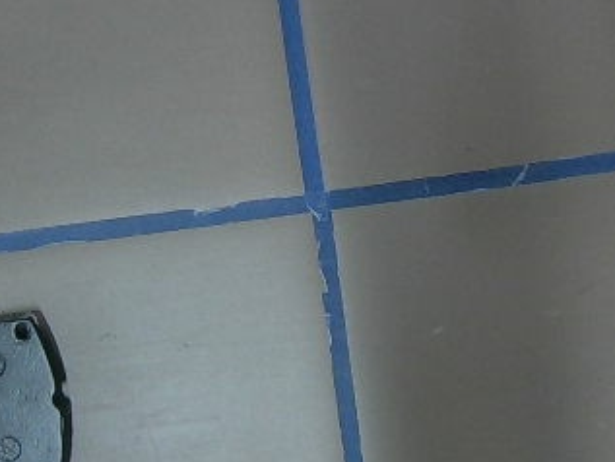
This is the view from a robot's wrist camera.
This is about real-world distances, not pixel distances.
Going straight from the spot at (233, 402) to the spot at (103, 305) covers 3.3 inches.
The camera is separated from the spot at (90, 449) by 18.6 inches.
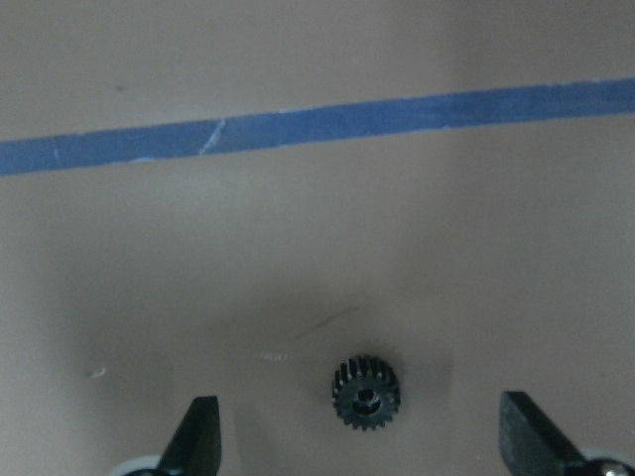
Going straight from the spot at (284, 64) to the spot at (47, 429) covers 5.8 inches.
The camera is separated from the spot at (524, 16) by 5.1 inches.
